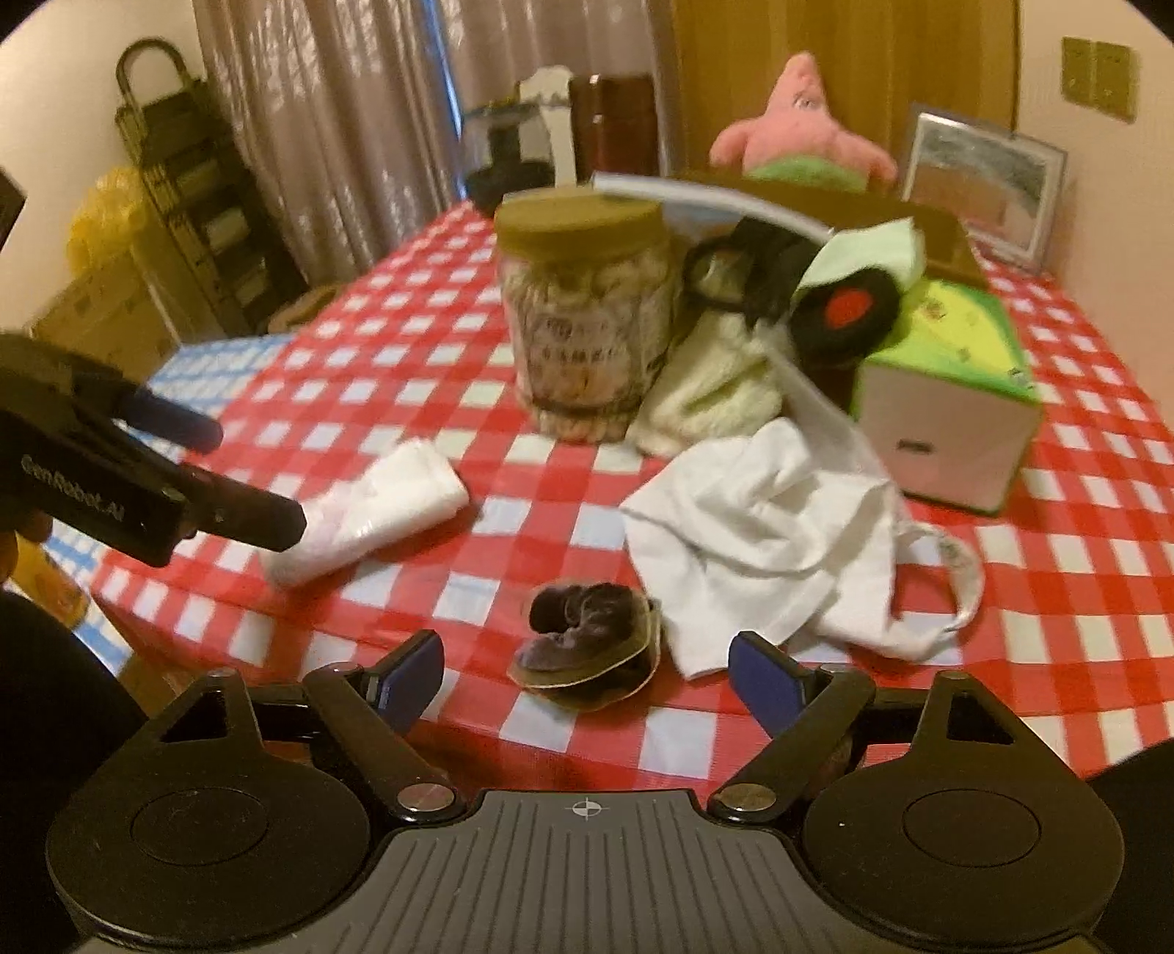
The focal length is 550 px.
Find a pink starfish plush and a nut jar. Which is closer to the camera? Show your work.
Pink starfish plush: at (797, 124), depth ~ 49.7 cm
Nut jar: at (585, 269), depth ~ 25.6 cm
Comparison: 25.6 < 49.7
Closer: nut jar
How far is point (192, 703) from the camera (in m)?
0.067
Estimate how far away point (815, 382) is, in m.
0.270
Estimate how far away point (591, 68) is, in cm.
123.7
